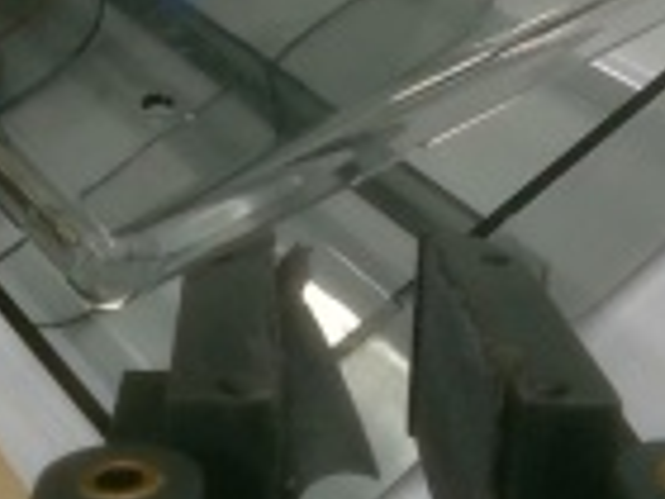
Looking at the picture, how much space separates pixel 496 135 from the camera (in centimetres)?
19.1

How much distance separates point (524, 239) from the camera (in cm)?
13.5

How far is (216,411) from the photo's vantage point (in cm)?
7.6

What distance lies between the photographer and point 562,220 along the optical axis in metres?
0.139

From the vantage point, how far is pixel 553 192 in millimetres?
132

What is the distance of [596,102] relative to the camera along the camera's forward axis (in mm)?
192

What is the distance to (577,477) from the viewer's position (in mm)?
77

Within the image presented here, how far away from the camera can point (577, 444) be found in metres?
0.076

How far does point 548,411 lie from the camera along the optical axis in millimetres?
76
